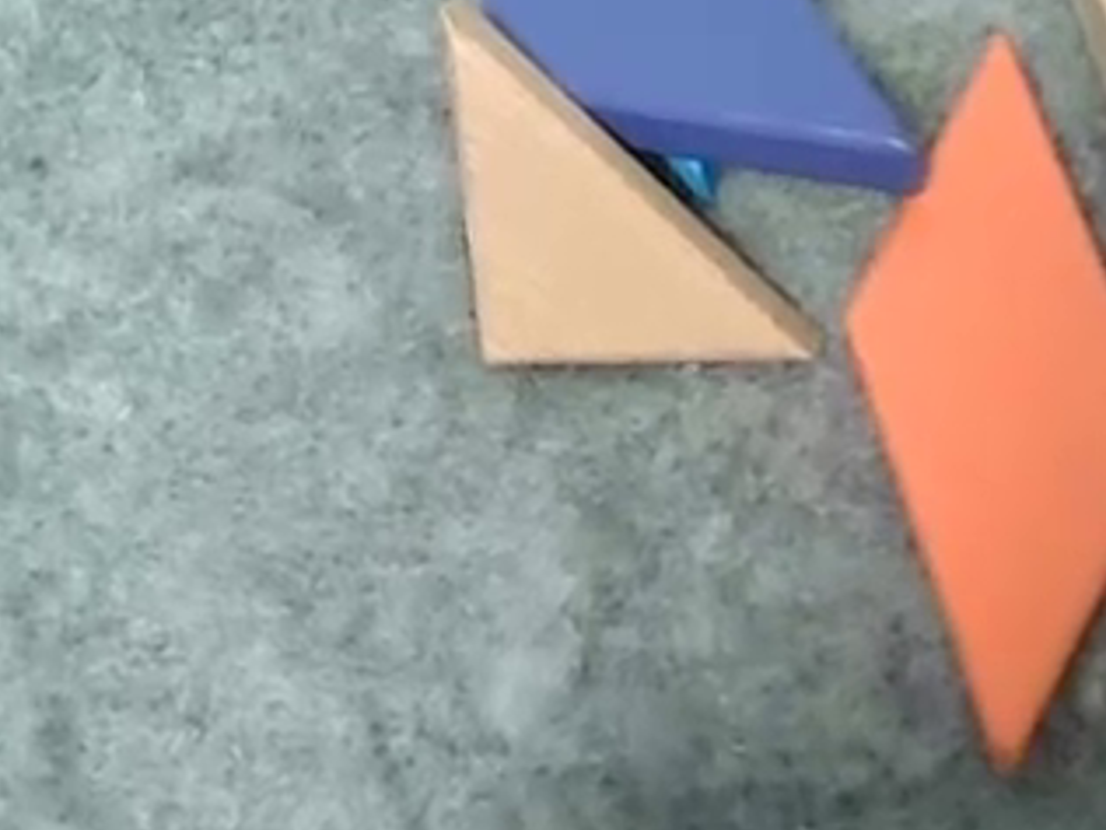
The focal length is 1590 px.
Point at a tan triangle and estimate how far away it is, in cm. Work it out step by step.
Location: (586, 246)
Opposite edges: (480, 340), (642, 166)
Size in the image = √((642 − 480)² + (340 − 166)²) = 238 px
True size ≈ 2.2 cm
Depth = focal length × true size ÷ size in the image = 1590 × 2.2 ÷ 238 = 14.7 cm
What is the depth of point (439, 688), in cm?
14.8
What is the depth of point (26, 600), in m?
0.155
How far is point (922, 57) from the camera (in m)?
0.161
